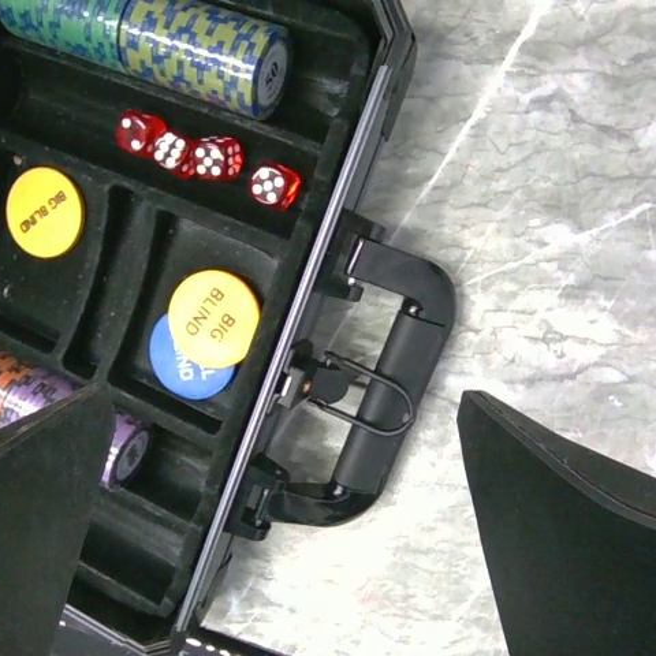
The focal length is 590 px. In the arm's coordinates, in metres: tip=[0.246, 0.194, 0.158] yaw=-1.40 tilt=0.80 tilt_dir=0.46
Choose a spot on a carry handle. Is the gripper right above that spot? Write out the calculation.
Carry handle: pixel (392, 397)
Spot straight below the gripper: (383, 332)
Error right in the image ~ 0.008 m
Error up in the image ~ -0.027 m
Image right, in the arm's axes = (cos(yaw), sin(yaw)) = (cos(-1.40), sin(-1.40)) = (0.170, -0.985)
Image up, in the arm's axes = (-sin(yaw), cos(yaw)) = (0.985, 0.170)
Move = error right * image right + error up * image up = 0.008 * (0.170, -0.985) + (-0.027) * (0.985, 0.170) = (-0.025, -0.012) m
New position = tip + move = (0.246, 0.194) + (-0.025, -0.012) = (0.221, 0.182) m
Distance to move = sqrt((-0.025)**2 + (-0.012)**2) = 0.028 m
Lined up (within 0.02 m)? 0.028 >= 0.02, so no
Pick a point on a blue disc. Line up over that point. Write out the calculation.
Blue disc: pixel (175, 364)
Spot straight below the gripper: (383, 332)
Error right in the image ~ -0.106 m
Error up in the image ~ -0.018 m
Image right, in the arm's axes = (cos(yaw), sin(yaw)) = (cos(-1.40), sin(-1.40)) = (0.170, -0.985)
Image up, in the arm's axes = (-sin(yaw), cos(yaw)) = (0.985, 0.170)
Move = error right * image right + error up * image up = -0.106 * (0.170, -0.985) + (-0.018) * (0.985, 0.170) = (-0.036, 0.101) m
New position = tip + move = (0.246, 0.194) + (-0.036, 0.101) = (0.210, 0.295) m
Distance to move = sqrt((-0.036)**2 + 0.101**2) = 0.107 m
Lined up to begin with (within 0.02 m)? 0.107 >= 0.02, so no
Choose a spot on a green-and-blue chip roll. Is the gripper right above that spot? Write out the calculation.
Green-and-blue chip roll: pixel (152, 34)
Spot straight below the gripper: (383, 332)
Error right in the image ~ -0.092 m
Error up in the image ~ 0.132 m
Image right, in the arm's axes = (cos(yaw), sin(yaw)) = (cos(-1.40), sin(-1.40)) = (0.170, -0.985)
Image up, in the arm's axes = (-sin(yaw), cos(yaw)) = (0.985, 0.170)
Move = error right * image right + error up * image up = -0.092 * (0.170, -0.985) + 0.132 * (0.985, 0.170) = (0.114, 0.113) m
New position = tip + move = (0.246, 0.194) + (0.114, 0.113) = (0.360, 0.307) m
Distance to move = sqrt(0.114**2 + 0.113**2) = 0.161 m
Lined up (within 0.02 m)? 0.161 >= 0.02, so no
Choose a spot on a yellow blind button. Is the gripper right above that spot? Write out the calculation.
Yellow blind button: pixel (45, 212)
Spot straight below the gripper: (383, 332)
Error right in the image ~ -0.179 m
Error up in the image ~ 0.061 m
Image right, in the arm's axes = (cos(yaw), sin(yaw)) = (cos(-1.40), sin(-1.40)) = (0.170, -0.985)
Image up, in the arm's axes = (-sin(yaw), cos(yaw)) = (0.985, 0.170)
Move = error right * image right + error up * image up = -0.179 * (0.170, -0.985) + 0.061 * (0.985, 0.170) = (0.030, 0.187) m
New position = tip + move = (0.246, 0.194) + (0.030, 0.187) = (0.276, 0.381) m
Distance to move = sqrt(0.030**2 + 0.187**2) = 0.189 m
Lined up (within 0.02 m)? 0.189 >= 0.02, so no
